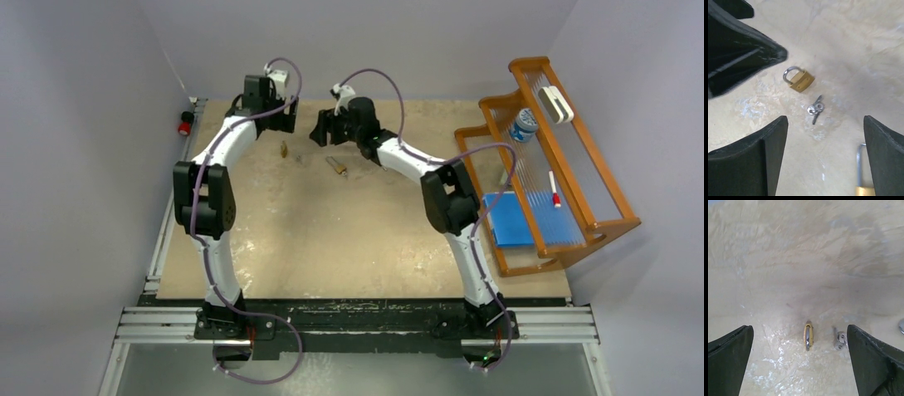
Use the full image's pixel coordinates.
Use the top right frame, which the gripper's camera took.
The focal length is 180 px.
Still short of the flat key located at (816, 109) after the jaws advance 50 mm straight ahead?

Yes

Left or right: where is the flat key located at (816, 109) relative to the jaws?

left

